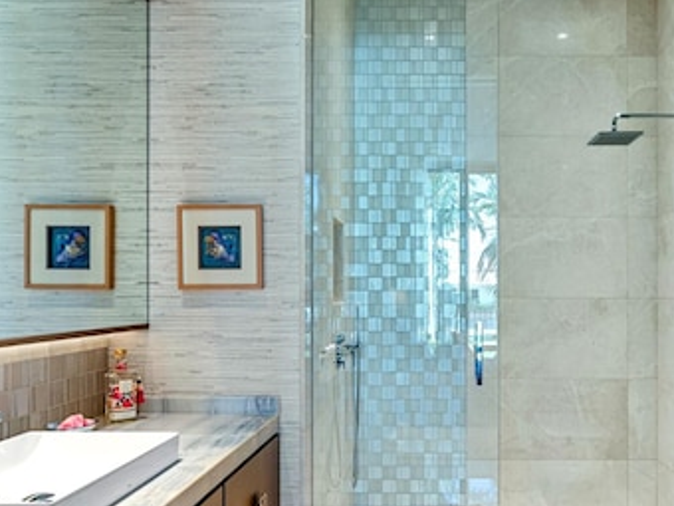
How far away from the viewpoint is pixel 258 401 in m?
2.42

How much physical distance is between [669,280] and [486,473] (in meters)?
1.02

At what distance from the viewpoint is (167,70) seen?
2543 millimetres

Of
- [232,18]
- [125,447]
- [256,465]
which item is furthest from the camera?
[232,18]

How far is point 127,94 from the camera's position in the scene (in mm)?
2412

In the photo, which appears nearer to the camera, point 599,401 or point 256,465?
point 256,465

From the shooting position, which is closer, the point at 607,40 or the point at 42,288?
the point at 42,288

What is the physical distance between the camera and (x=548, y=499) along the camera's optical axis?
8.56 feet

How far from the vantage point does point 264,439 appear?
2224mm

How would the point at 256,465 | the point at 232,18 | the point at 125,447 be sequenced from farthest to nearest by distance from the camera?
1. the point at 232,18
2. the point at 256,465
3. the point at 125,447

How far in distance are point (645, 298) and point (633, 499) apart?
775mm

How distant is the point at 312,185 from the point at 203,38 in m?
0.62

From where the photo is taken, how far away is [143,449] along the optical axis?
1.76m

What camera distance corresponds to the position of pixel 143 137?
250 centimetres

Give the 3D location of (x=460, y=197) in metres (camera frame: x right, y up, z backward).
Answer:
(0.47, 0.21, -2.66)

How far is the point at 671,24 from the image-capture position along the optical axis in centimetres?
263

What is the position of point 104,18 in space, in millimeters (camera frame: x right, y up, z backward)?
(-712, 720, -2319)

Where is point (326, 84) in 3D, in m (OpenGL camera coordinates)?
(-0.03, 0.61, -2.65)

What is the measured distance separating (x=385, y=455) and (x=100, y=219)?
133cm

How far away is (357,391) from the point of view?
269 cm

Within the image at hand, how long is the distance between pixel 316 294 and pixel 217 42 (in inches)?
36.7

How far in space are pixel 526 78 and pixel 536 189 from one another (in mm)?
419

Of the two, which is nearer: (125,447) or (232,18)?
(125,447)
